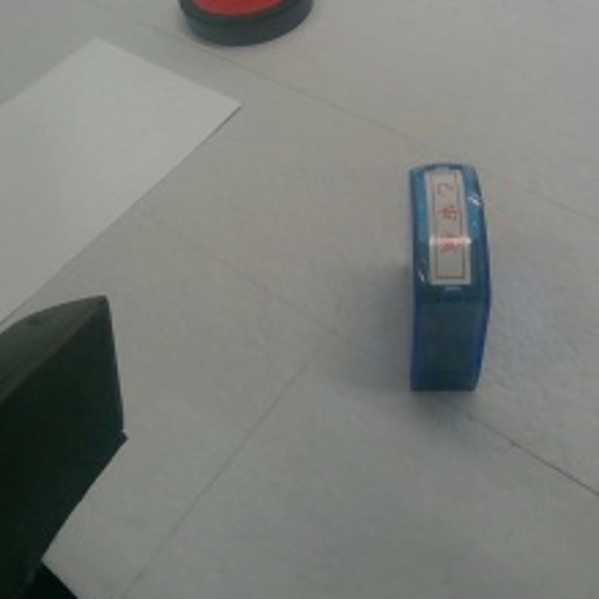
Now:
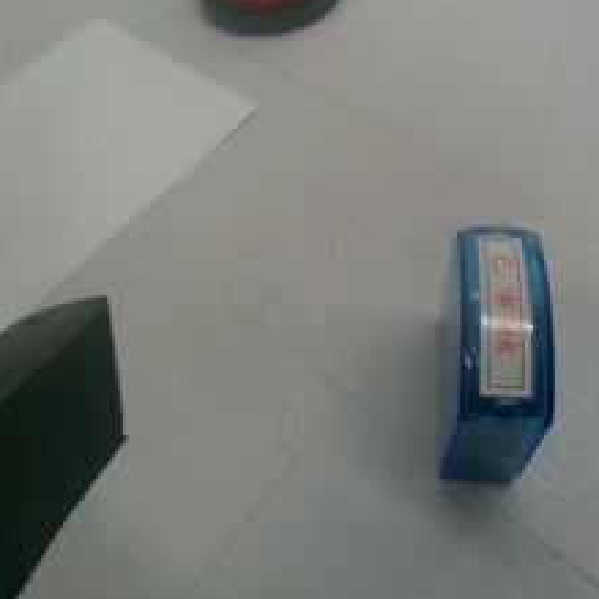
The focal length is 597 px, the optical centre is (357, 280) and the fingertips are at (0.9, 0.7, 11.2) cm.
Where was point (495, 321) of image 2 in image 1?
[439, 229]
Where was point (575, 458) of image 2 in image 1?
[527, 367]
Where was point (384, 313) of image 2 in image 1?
[359, 263]
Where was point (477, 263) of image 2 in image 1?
[425, 191]
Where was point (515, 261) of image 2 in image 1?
[455, 185]
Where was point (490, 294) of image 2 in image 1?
[435, 209]
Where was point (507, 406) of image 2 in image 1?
[453, 292]
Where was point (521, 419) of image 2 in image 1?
[465, 303]
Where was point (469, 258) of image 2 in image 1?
[418, 188]
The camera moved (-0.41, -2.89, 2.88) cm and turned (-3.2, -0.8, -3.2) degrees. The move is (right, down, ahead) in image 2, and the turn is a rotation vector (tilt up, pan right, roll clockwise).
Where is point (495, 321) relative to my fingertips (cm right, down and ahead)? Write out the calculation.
Match in image 1: (439, 229)
Lens distortion: small
Without the rotation = (439, 229) rotated by (3.2, 0.8, 3.2) degrees = (452, 200)
Disparity in y = 200 - 321 = -121 px
Pixels from centre = 200 - 280 = -80 px
Depth = (focal length * move down - pixels from centre * move ahead) / disparity = (597 * (-2.89) - (-80) * 2.88) / (-121) = (-1725.33 - (-230.4)) / (-121) = -1494.93 / (-121) = 12.4 cm
Right of the camera = (x - centre x) * depth / focal length = (495 - 357) * 12.4 / 597 = 2.9 cm
Down from the camera = (y - centre y) * depth / focal length = (321 - 280) * 12.4 / 597 = 0.9 cm
Offset = (right, down, depth) - fingertips = (2.9, 0.9, 12.4) - (0.9, 0.7, 11.2) = (2.0, 0.2, 1.2) cm
Between the fingers? maybe
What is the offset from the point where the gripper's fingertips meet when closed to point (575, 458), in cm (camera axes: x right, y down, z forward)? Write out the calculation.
Match in image 1: (527, 367)
Lens distortion: small
Without the rotation = (527, 367) rotated by (3.2, 0.8, 3.2) degrees = (531, 343)
Disparity in y = 343 - 458 = -115 px
Pixels from centre = 343 - 280 = 63 px
Depth = (focal length * move down - pixels from centre * move ahead) / disparity = (597 * (-2.89) - 63 * 2.88) / (-115) = (-1725.33 - 181.44) / (-115) = -1906.77 / (-115) = 16.6 cm
Right of the camera = (x - centre x) * depth / focal length = (575 - 357) * 16.6 / 597 = 6.1 cm
Down from the camera = (y - centre y) * depth / focal length = (458 - 280) * 16.6 / 597 = 4.9 cm
Offset = (right, down, depth) - fingertips = (6.1, 4.9, 16.6) - (0.9, 0.7, 11.2) = (5.2, 4.2, 5.4) cm
Between the fingers? no
